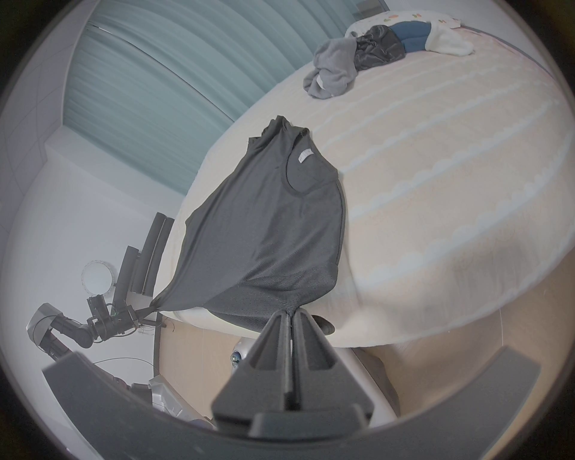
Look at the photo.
> the spot at (349,273) or the spot at (198,232) nearer to camera
spot at (349,273)
> How far is the spot at (198,232) to the spot at (203,145) in inches?
68.9
> Which would the camera see as farther away: the spot at (241,250) or the spot at (390,229)?
spot at (241,250)
> Estimate the distance from the camera to the spot at (203,145). (in inches)
64.2
> For this image, determine the depth of the spot at (249,225). (in inches)
10.7
> Tell me the distance between the camera and the spot at (158,214). (in inches)
75.6
